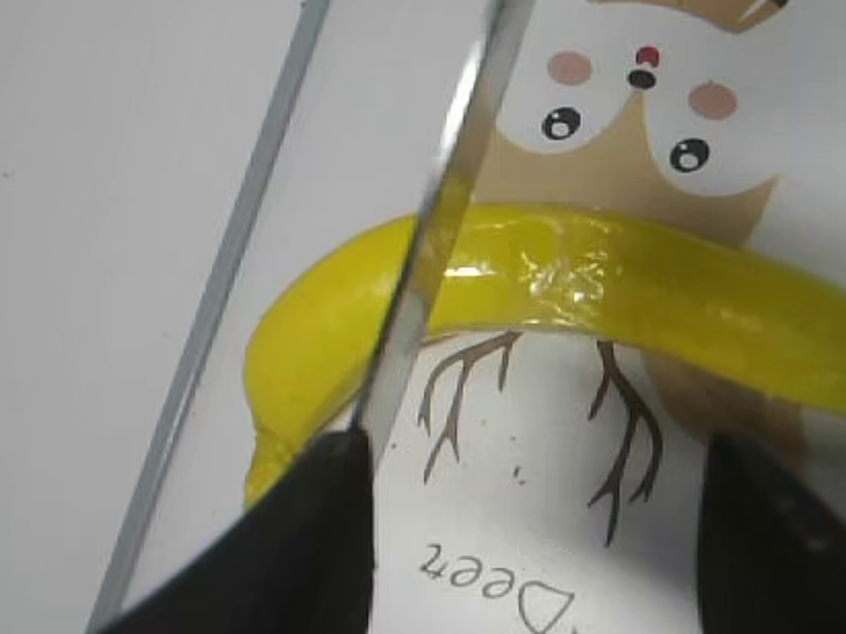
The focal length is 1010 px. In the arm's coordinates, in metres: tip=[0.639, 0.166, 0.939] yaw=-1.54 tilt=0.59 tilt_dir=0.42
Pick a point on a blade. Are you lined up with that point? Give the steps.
Blade: pixel (492, 56)
Where the gripper would land: (669, 470)
Gap right in the image: about -0.047 m
Gap up in the image: about 0.117 m
Image right, in the arm's axes = (cos(yaw), sin(yaw)) = (cos(-1.54), sin(-1.54)) = (0.031, -1.000)
Image up, in the arm's axes = (-sin(yaw), cos(yaw)) = (1.000, 0.031)
Move = gap right * image right + gap up * image up = -0.047 * (0.031, -1.000) + 0.117 * (1.000, 0.031) = (0.116, 0.051) m
Goal = tip + move = (0.639, 0.166) + (0.116, 0.051) = (0.755, 0.217) m
Length of the move = sqrt(0.116^2 + 0.051^2) = 0.127 m
Lined up (within 0.02 m)? 0.127 >= 0.02, so no
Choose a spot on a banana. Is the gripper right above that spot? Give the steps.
Banana: pixel (639, 283)
Where the gripper would land: (669, 470)
Gap right in the image: about -0.003 m
Gap up in the image: about 0.046 m
Image right, in the arm's axes = (cos(yaw), sin(yaw)) = (cos(-1.54), sin(-1.54)) = (0.031, -1.000)
Image up, in the arm's axes = (-sin(yaw), cos(yaw)) = (1.000, 0.031)
Move = gap right * image right + gap up * image up = -0.003 * (0.031, -1.000) + 0.046 * (1.000, 0.031) = (0.046, 0.004) m
Goal = tip + move = (0.639, 0.166) + (0.046, 0.004) = (0.685, 0.170) m
Length of the move = sqrt(0.046^2 + 0.004^2) = 0.046 m
Lined up (within 0.02 m)? 0.046 >= 0.02, so no
